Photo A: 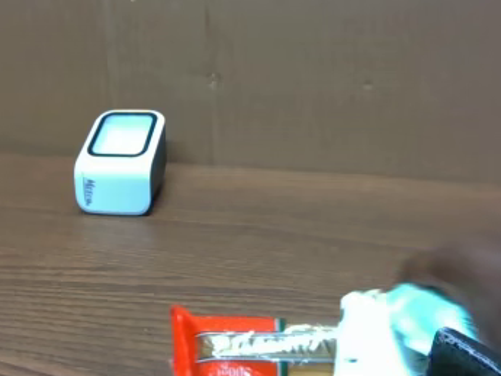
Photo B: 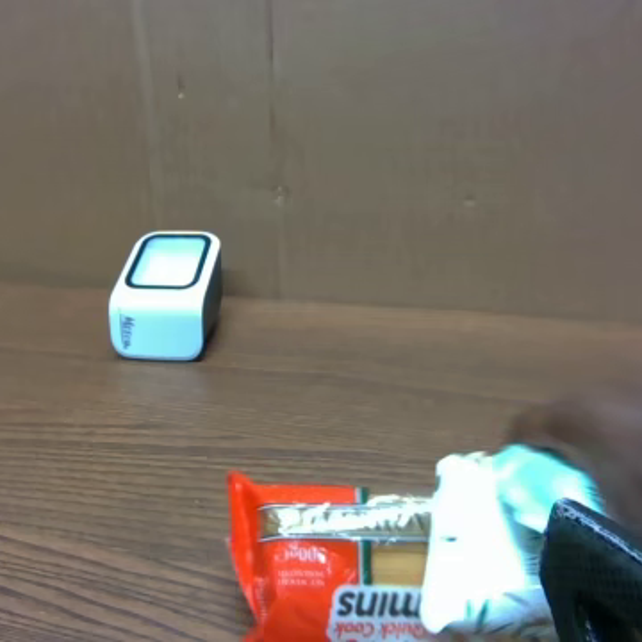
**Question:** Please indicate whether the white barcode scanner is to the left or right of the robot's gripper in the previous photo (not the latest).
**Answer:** left

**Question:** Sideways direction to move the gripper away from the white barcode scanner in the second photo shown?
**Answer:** right

